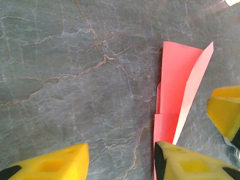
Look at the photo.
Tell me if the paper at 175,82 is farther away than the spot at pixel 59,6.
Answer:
Yes
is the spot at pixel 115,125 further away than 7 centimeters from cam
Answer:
Yes
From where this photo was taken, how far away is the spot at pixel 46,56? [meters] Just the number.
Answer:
0.129
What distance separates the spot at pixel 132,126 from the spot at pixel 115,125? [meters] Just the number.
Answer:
0.024
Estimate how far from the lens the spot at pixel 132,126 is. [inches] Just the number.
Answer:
7.1
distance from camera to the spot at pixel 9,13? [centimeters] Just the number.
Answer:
11.5
